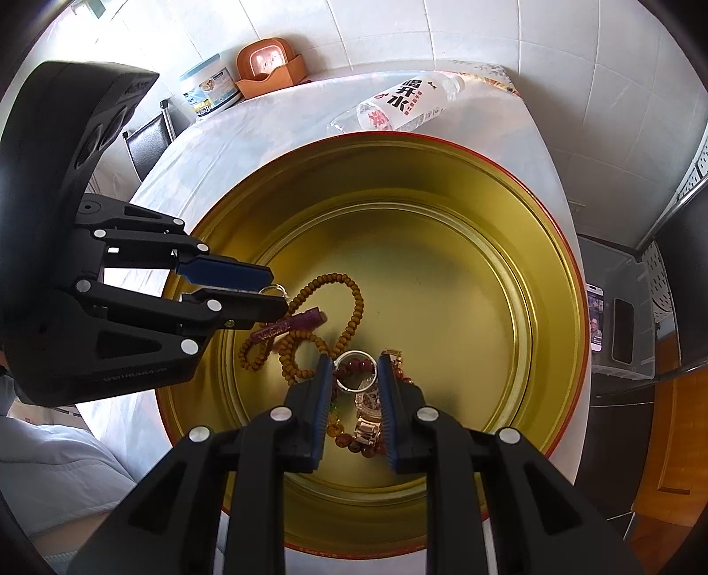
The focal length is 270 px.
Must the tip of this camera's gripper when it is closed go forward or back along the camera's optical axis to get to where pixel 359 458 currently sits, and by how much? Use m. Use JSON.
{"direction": "forward", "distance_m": 0.035}

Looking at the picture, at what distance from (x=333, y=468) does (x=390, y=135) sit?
0.245m

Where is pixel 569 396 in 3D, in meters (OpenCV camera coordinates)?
(0.094, 0.046, 0.087)

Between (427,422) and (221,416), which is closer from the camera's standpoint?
(427,422)

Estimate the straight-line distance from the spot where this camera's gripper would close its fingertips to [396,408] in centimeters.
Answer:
4.9

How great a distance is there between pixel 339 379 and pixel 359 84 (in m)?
0.497

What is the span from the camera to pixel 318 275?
234mm

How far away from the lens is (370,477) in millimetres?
157

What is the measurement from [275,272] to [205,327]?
150mm

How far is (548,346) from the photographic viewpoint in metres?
0.138

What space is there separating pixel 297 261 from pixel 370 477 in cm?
19.2

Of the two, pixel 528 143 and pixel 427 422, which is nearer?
pixel 427 422

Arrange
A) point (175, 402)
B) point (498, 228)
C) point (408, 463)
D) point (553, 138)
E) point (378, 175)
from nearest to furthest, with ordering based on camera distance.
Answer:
point (408, 463) → point (175, 402) → point (498, 228) → point (378, 175) → point (553, 138)

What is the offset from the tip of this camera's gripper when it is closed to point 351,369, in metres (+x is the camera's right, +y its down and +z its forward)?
(-0.005, 0.017, 0.058)

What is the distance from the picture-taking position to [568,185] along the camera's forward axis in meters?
0.584

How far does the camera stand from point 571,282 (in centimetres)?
10.8

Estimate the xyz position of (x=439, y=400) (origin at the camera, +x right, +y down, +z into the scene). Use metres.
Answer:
(0.056, 0.072, 0.168)

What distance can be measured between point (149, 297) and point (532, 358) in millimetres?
221

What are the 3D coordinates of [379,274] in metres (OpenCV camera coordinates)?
(0.018, -0.016, 0.219)

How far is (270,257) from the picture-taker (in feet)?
0.835

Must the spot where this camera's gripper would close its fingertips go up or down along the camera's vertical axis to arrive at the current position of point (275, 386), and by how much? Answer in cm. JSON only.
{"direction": "down", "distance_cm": 3.7}

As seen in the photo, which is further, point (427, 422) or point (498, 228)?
point (498, 228)

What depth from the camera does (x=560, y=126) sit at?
1.445 ft

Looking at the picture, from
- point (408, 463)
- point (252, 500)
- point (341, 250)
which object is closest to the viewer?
point (252, 500)

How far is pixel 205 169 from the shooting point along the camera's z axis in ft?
1.315

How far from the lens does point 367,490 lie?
0.500 feet

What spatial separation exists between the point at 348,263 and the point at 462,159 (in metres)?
0.126
